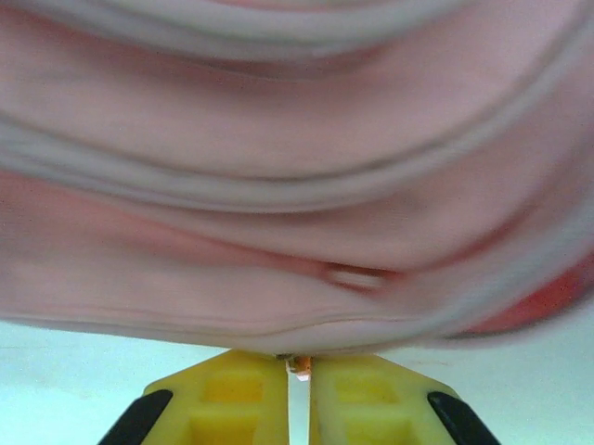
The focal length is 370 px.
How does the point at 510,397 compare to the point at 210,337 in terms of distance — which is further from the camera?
the point at 510,397

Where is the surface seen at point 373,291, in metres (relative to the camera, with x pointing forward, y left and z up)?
(0.076, -0.016, -0.014)

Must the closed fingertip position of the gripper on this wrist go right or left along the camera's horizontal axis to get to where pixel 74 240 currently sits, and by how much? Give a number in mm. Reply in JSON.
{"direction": "left", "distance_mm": 47}

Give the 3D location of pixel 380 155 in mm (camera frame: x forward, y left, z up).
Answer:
(74, -17, 14)

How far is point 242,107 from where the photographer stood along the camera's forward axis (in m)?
0.07

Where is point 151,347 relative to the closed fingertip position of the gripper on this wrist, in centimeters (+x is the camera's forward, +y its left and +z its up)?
(4.5, 5.6, -1.4)

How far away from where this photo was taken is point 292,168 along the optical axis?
0.239 ft

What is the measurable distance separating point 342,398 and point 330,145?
4.8 cm

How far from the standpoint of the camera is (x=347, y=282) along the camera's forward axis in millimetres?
76

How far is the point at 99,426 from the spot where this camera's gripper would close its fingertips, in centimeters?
9.6

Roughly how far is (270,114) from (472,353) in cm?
12.6

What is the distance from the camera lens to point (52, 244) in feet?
0.25

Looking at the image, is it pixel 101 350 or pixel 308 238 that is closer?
pixel 308 238

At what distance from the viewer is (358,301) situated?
0.07 metres

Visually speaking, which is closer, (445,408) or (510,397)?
(445,408)

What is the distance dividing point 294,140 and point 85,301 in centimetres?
5.6

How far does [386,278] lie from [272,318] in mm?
26

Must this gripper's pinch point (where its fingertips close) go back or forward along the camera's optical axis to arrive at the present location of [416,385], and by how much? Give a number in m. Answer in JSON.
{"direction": "back", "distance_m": 0.027}

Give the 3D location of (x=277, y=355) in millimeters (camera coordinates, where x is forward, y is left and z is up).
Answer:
(76, 4, -28)

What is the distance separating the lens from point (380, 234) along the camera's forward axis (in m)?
0.08

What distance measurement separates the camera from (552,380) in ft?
0.47

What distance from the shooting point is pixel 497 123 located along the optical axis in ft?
0.25

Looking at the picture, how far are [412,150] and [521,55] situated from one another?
31 mm

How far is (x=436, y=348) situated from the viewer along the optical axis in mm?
142

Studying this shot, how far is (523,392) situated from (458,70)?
13.1cm
